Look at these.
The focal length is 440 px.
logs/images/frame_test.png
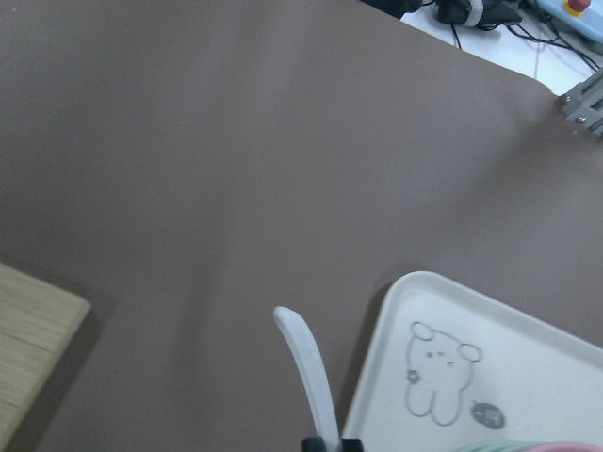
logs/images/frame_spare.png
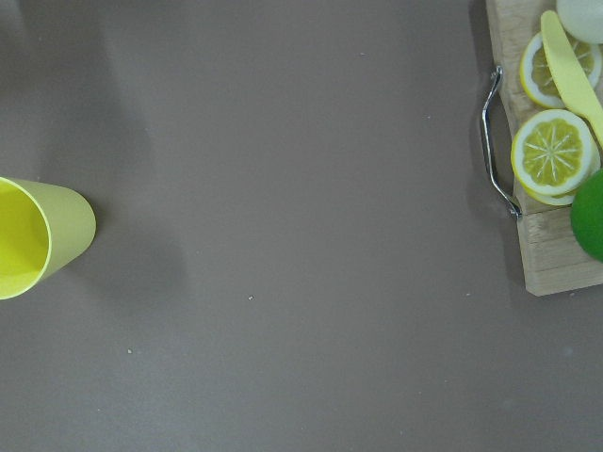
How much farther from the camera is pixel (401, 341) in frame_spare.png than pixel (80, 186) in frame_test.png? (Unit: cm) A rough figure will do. 6 cm
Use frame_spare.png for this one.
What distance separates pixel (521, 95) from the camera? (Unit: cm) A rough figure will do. roughly 32 cm
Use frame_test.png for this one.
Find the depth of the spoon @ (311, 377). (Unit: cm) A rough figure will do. roughly 16 cm
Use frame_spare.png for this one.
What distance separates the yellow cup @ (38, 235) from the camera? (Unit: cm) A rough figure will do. roughly 34 cm
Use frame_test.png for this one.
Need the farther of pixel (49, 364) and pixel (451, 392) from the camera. pixel (451, 392)
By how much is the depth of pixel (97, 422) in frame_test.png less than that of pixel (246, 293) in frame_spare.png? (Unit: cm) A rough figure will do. 10 cm
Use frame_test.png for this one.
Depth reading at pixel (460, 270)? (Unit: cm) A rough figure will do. roughly 35 cm
